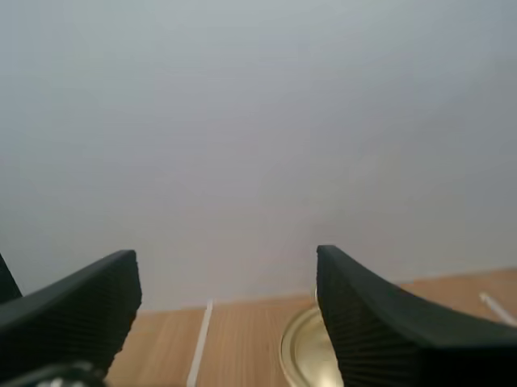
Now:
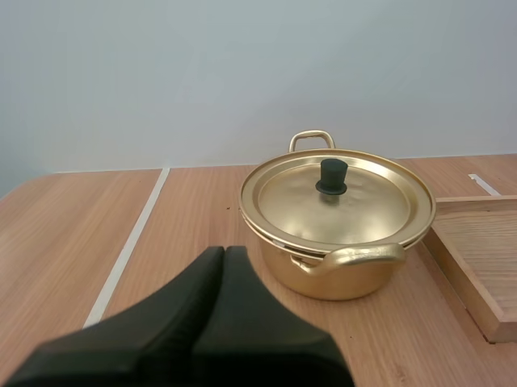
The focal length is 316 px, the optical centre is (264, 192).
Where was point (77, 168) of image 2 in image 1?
hidden
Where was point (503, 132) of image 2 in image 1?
[502, 252]
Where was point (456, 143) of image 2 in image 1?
[462, 265]
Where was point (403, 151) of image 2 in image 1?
[415, 276]
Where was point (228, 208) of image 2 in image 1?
[266, 350]
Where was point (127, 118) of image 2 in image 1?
[176, 270]
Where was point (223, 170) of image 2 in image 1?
[257, 306]
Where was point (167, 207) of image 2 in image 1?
[214, 352]
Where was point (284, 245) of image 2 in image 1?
out of view
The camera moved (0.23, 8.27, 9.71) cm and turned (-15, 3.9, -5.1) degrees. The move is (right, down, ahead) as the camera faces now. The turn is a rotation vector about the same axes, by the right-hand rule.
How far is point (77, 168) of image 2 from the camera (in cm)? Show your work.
Same point in image 1: hidden, so can't triangulate
Depth ≈ 49.2 cm
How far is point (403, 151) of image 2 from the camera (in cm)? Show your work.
Same point in image 1: (415, 276)
Lens distortion: small
Corrected for the turn = (415, 276) rotated by (15, -3.9, 5.1) degrees = (380, 202)
Shift in y = 202 − 151 = 51 px
Pixels from centre = 202 − 192 = 10 px
Depth = (focal length × move down − pixels from centre × move ahead) / shift = (316 × 8.27 − 10 × 9.71) / 51 = (2613.32 − 97.1) / 51 = 2516.22 / 51 = 49.3 cm
